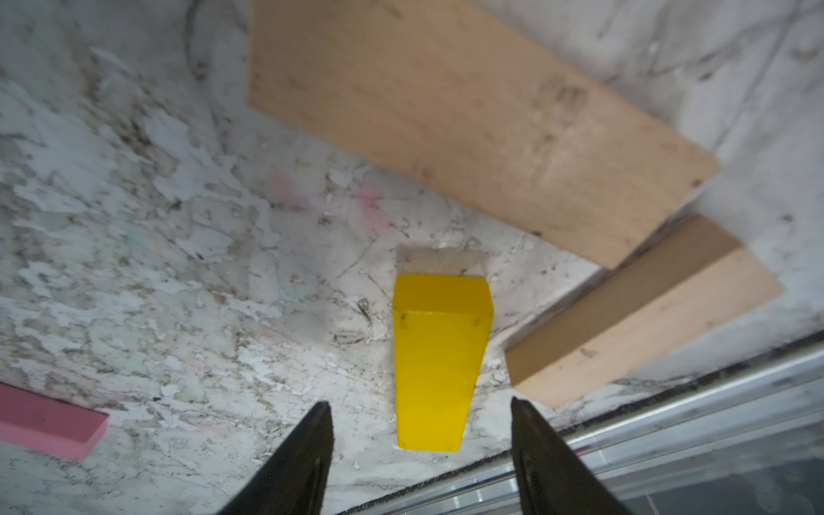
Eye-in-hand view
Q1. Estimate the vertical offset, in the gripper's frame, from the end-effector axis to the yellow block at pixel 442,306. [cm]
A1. Move the gripper 3.8 centimeters up.

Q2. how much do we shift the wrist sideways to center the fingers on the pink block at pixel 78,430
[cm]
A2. That's 18.1 centimeters to the left.

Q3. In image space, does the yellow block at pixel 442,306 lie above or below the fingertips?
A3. In the photo, the yellow block at pixel 442,306 is above the fingertips.

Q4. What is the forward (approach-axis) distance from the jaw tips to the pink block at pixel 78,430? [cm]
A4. Roughly 3.5 centimeters ahead of the tips.

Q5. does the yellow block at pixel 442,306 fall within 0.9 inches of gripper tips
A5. No.

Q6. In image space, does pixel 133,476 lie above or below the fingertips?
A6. In the picture, pixel 133,476 is below the fingertips.

